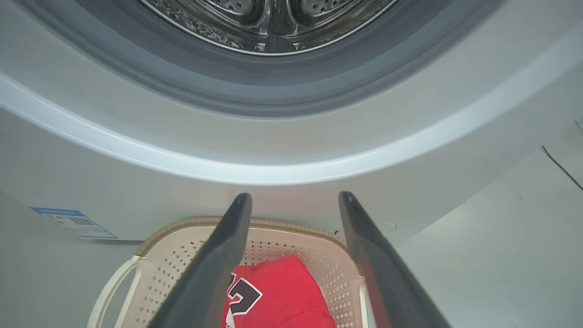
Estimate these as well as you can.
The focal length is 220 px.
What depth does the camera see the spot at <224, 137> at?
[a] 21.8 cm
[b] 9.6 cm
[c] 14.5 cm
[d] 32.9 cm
[a]
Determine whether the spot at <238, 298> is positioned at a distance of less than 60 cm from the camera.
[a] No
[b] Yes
[b]
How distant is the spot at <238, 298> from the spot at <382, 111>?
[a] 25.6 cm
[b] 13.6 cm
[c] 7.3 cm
[a]
